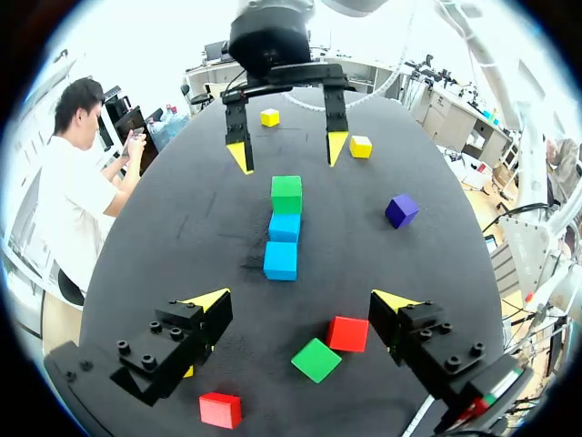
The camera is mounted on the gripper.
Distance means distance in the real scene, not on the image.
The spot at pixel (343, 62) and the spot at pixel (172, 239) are 294 centimetres apart.
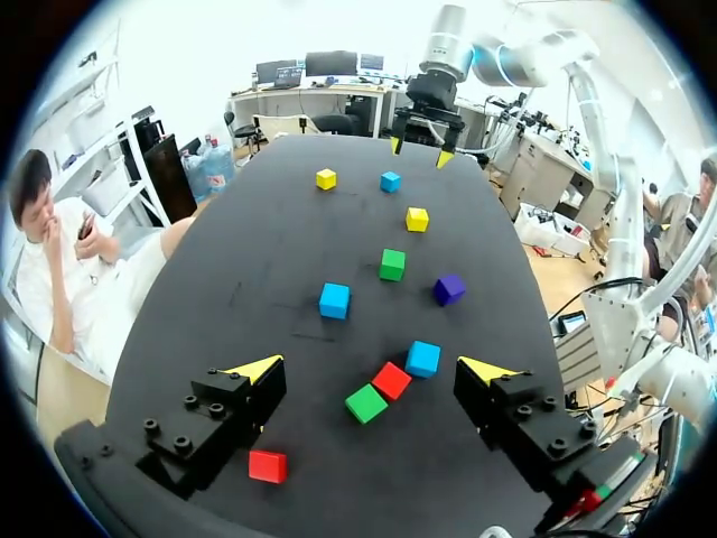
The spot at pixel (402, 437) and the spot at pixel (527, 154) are 219 centimetres apart.
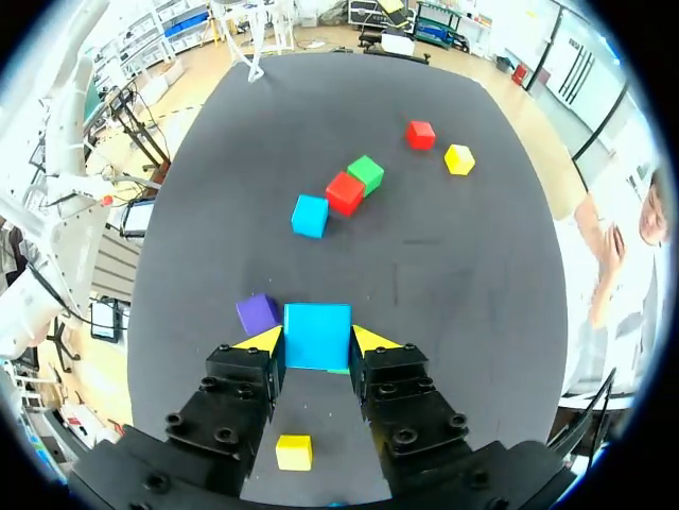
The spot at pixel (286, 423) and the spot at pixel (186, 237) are 24 centimetres apart.
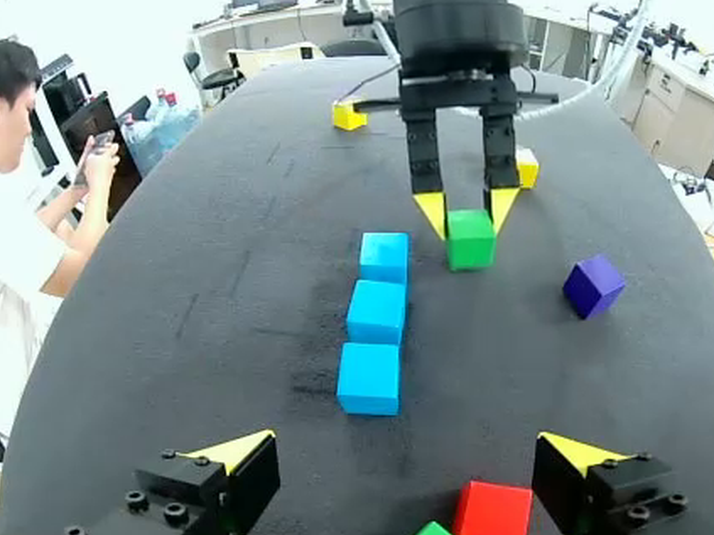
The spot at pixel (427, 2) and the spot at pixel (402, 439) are 23 centimetres apart.
